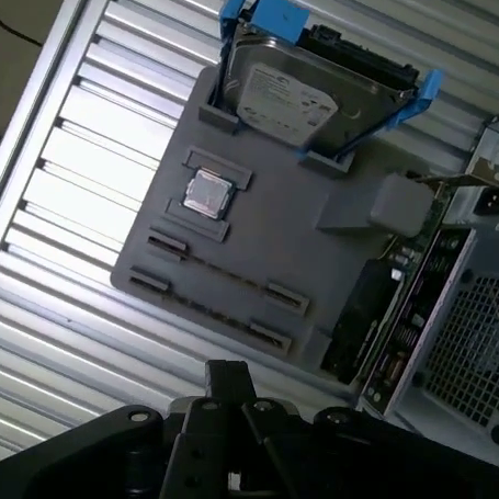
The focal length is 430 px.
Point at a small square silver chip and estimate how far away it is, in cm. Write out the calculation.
Position in the image: (208, 192)
Edge pixels: (187, 184), (227, 203)
Apparent size = √((227 - 187)² + (203 - 184)²) = 44 px
Actual size ≈ 3.6 cm
Depth = focal length · actual size / apparent size = 430 · 3.6 / 44 = 35.2 cm
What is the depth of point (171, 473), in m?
0.080
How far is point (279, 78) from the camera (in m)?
0.256
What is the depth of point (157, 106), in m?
0.374
